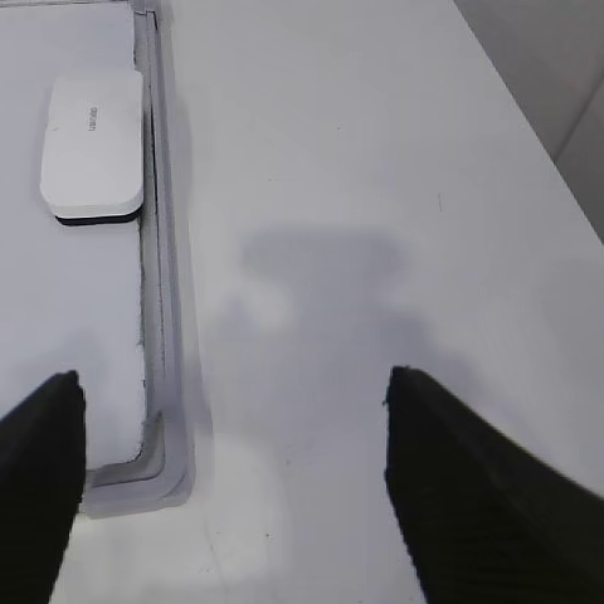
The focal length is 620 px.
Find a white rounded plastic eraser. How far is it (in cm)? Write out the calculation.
Pixel: (92, 162)
Edge pixels: (44, 144), (141, 144)
Apparent size = 141 - 44 = 97 px
Real size ≈ 6.1 cm
Distance = focal length · real size / apparent size = 620 · 6.1 / 97 = 39.0 cm
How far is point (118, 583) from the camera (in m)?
0.288
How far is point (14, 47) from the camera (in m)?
0.511
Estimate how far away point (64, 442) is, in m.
0.106
